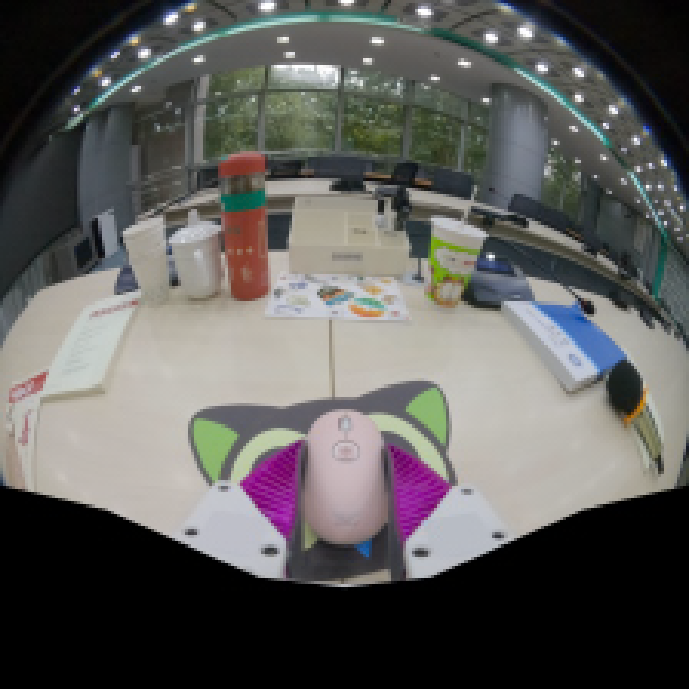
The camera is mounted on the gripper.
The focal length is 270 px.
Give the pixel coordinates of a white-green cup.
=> (456, 256)
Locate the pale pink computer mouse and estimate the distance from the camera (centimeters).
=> (342, 472), 13.3 centimetres
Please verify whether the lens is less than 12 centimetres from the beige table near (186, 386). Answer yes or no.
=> No.
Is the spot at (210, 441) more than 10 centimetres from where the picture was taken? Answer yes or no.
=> Yes.
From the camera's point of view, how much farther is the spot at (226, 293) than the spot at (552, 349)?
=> 9.8 centimetres.
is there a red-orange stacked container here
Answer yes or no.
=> Yes.
